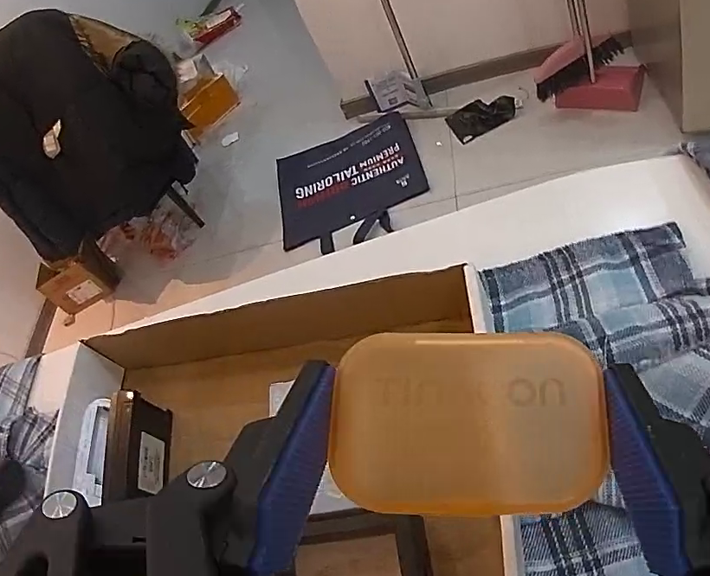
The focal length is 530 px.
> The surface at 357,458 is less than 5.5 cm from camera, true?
no
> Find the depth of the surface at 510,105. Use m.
Depth: 1.385 m.
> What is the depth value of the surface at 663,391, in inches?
6.8 in.
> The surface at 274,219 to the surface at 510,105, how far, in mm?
That's roughly 758 mm.
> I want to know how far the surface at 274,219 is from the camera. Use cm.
It's about 156.2 cm away.
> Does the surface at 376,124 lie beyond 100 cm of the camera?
yes
